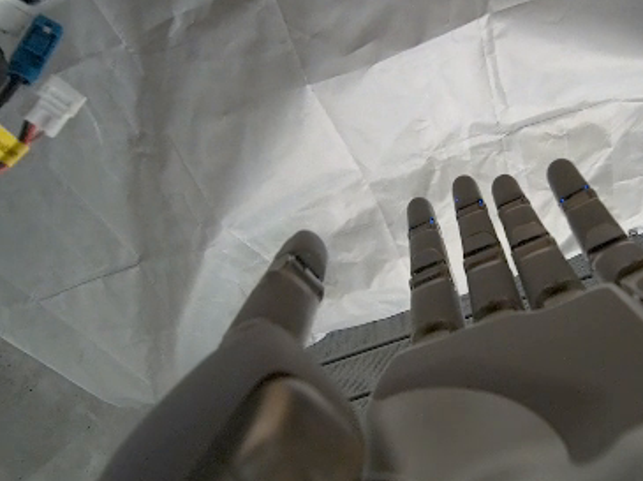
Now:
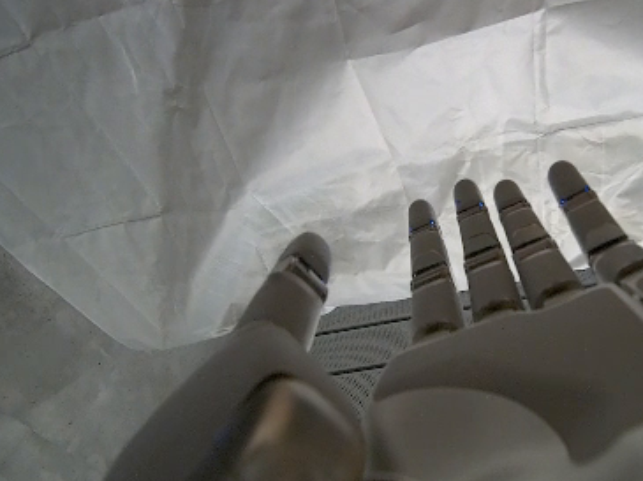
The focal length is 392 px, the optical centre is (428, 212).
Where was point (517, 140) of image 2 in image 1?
[482, 142]
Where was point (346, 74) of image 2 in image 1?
[307, 100]
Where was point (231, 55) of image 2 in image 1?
[192, 95]
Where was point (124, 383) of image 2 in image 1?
[116, 444]
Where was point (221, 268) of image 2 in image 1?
[204, 310]
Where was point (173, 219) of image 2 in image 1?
[151, 266]
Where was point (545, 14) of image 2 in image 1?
[490, 19]
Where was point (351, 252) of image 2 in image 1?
[334, 275]
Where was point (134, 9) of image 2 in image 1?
[91, 62]
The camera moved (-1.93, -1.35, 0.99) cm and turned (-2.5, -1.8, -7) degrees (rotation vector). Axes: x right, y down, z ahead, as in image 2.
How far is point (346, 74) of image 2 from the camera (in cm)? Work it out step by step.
In image 1: (307, 100)
Lens distortion: small, but non-square pixels can throw off triangulation
Depth ~ 51.8 cm
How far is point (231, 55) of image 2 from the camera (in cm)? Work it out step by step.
In image 1: (192, 95)
Lens distortion: small, but non-square pixels can throw off triangulation
Depth ~ 53.7 cm
